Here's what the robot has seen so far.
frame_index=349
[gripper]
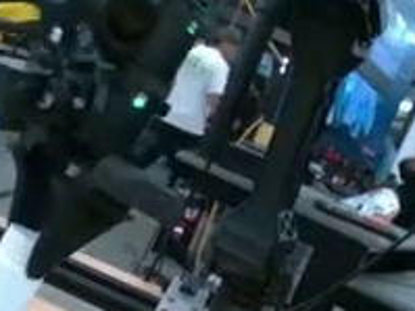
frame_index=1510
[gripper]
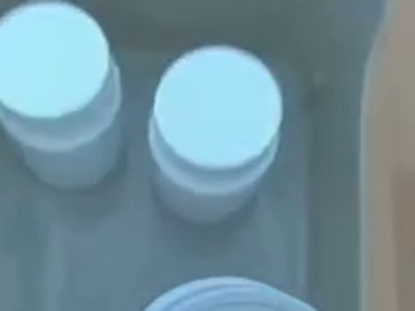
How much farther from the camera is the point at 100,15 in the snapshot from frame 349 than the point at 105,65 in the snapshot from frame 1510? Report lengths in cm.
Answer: 21.0
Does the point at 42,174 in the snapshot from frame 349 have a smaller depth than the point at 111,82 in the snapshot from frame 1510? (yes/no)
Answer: no
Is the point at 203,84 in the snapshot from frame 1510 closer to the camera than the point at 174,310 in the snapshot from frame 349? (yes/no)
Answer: yes
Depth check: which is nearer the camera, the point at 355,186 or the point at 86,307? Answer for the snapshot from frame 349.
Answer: point at 86,307
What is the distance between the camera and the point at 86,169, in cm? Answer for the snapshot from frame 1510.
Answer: 22.4
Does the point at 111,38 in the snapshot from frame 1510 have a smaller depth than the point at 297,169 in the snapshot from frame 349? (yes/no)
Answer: yes
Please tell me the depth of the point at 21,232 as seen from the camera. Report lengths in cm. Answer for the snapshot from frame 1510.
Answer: 23.9
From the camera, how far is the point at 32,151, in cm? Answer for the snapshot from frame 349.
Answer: 44.7
